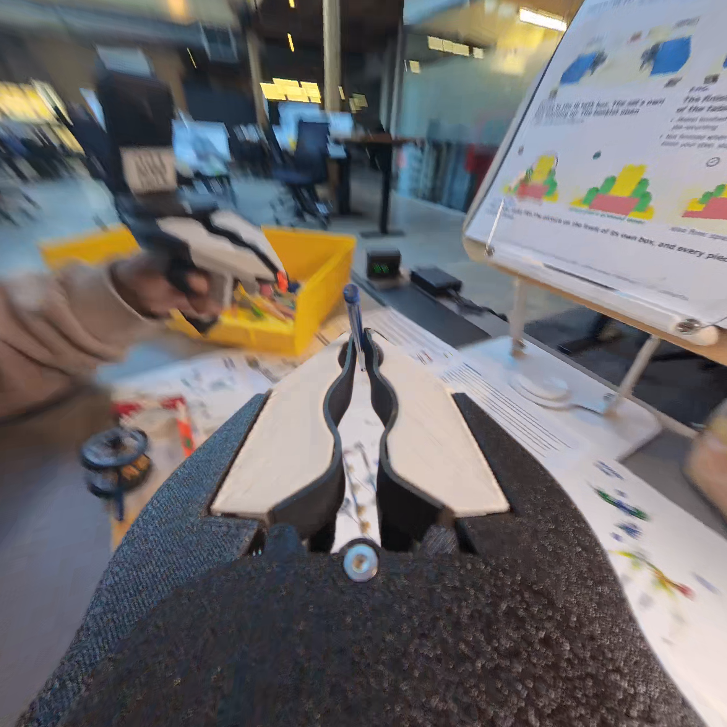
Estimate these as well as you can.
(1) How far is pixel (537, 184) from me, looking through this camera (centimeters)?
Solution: 33.5
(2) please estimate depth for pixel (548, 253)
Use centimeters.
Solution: 31.8
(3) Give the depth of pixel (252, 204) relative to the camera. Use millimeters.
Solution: 4350
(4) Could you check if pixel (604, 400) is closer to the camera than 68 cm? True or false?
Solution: true
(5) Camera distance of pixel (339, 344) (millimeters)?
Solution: 121
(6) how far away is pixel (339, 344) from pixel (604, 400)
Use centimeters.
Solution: 39.1
